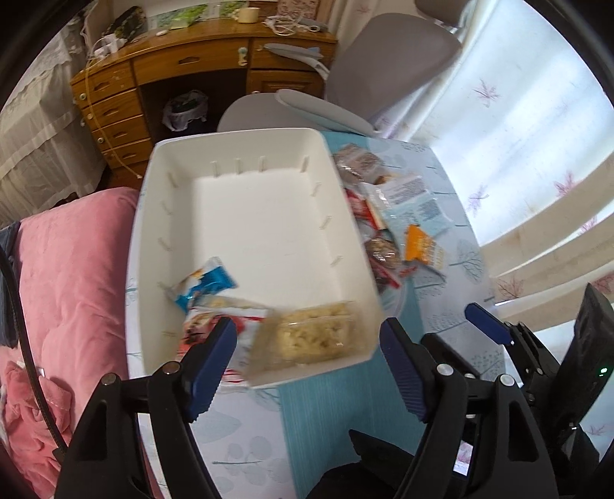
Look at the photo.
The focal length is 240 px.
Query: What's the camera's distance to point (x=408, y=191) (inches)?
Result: Roughly 13.9 inches
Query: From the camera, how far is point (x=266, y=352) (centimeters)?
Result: Roughly 25.0 centimeters
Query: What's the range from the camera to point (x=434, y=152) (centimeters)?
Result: Roughly 51.1 centimeters
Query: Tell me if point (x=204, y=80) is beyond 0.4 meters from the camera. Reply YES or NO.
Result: YES
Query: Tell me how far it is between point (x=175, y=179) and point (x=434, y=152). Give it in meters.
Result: Roughly 0.602 meters
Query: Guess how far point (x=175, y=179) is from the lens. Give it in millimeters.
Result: Roughly 321 millimeters
